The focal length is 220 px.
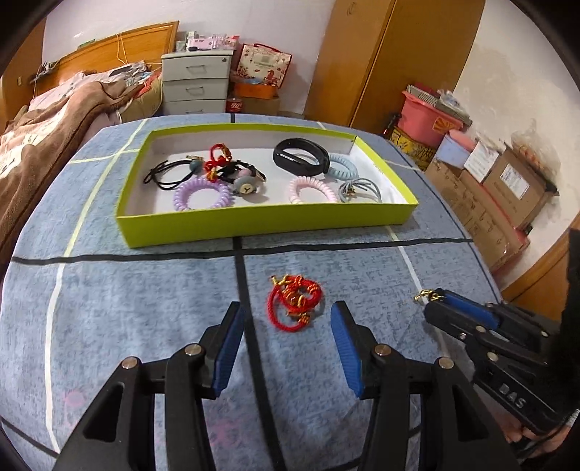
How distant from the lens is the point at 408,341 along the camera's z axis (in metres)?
0.14

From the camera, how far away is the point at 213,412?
0.305 feet

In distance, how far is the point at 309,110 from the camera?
1.46 m

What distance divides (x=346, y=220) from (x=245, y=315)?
0.12m

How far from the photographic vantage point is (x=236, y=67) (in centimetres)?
108.9

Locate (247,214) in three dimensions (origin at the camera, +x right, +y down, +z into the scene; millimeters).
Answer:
(-28, -24, 152)

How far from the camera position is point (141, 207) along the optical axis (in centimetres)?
16.5

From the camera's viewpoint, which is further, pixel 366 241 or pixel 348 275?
pixel 366 241

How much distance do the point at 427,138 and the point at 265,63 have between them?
3.669 feet

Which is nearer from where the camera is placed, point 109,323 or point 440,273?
point 109,323

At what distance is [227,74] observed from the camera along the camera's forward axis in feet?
2.96

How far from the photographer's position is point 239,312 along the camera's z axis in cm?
10.8

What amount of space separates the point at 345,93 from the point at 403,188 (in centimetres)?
104.3

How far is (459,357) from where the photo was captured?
140 mm

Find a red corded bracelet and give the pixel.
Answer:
(294, 303)

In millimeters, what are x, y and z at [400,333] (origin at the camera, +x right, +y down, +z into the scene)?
(87, 65, 147)

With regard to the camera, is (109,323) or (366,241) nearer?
(109,323)

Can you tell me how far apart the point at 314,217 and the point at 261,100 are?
4.923 ft
